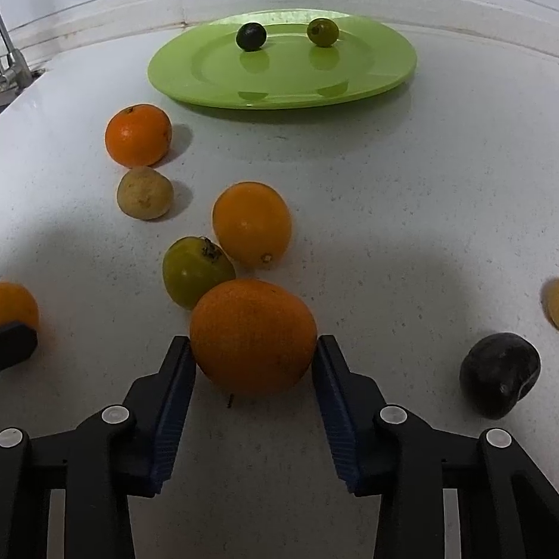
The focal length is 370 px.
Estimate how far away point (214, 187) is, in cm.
19.3
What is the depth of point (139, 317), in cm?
14.8
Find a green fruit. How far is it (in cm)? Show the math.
Location: (196, 265)
Edges: (166, 288), (220, 248)
Span in pixels = √((220 - 166)² + (288 - 248)²) = 67 px
Actual span ≈ 2.6 cm
Depth = focal length · actual span / span in pixels = 370 · 2.6 / 67 = 14.4 cm
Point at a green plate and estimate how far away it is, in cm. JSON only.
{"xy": [199, 69], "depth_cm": 27.9}
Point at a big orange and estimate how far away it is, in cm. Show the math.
Location: (252, 335)
Edges: (190, 337), (316, 337)
Span in pixels = 316 - 190 = 126 px
Actual span ≈ 3.7 cm
Depth = focal length · actual span / span in pixels = 370 · 3.7 / 126 = 10.9 cm
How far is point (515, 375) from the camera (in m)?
0.091
